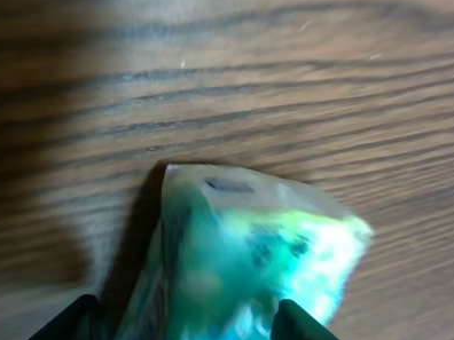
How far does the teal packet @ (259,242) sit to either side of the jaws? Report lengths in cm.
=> To be in line with the teal packet @ (259,242), the fingertips should slide 1.8 cm to the right.
